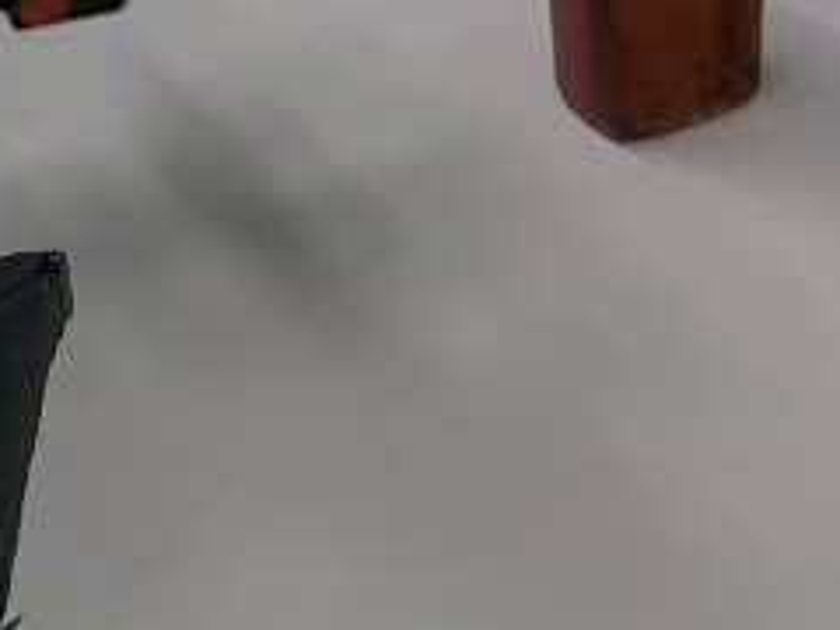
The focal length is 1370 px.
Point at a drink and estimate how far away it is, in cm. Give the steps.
Position in the image: (659, 40)
Edges: (554, 17), (760, 0)
Size in the image = √((760 − 554)² + (17 − 0)²) = 207 px
Real size ≈ 5.6 cm
Depth = focal length × real size ÷ size in the image = 1370 × 5.6 ÷ 207 = 37.1 cm
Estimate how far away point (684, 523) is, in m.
0.277
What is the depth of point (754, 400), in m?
0.302
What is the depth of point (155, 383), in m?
0.329
